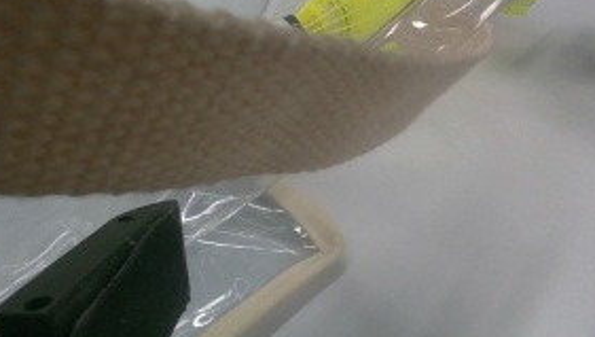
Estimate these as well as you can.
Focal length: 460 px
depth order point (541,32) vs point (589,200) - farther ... Point (541,32)
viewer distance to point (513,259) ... 7.3 inches
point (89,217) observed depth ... 7.3 inches
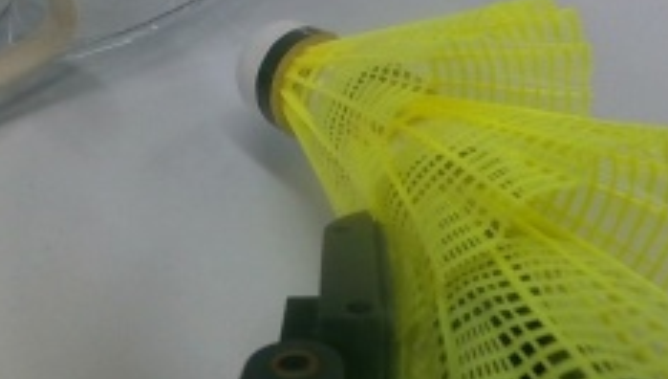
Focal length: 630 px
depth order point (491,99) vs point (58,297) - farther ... Point (58,297)
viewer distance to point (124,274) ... 5.8 inches
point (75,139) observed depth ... 6.9 inches
